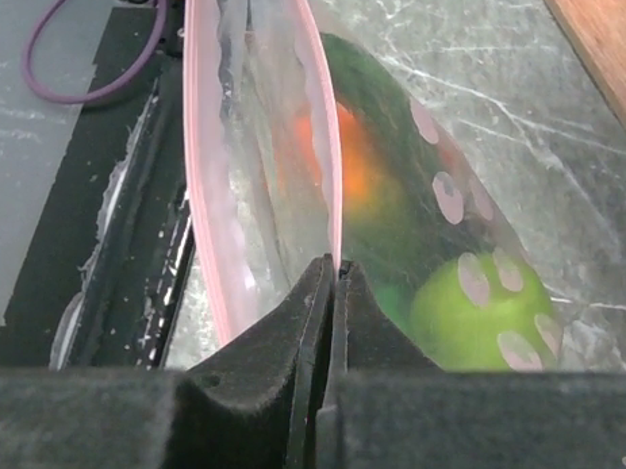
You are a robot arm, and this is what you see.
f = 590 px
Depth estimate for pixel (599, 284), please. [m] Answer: Depth: 0.407 m.
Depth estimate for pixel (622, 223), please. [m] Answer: Depth: 0.421 m.
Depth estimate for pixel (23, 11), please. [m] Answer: Depth: 0.552 m.
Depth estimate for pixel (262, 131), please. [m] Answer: Depth: 0.163 m.
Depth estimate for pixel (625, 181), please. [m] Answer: Depth: 0.433 m.
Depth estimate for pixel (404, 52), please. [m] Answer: Depth: 0.497 m.
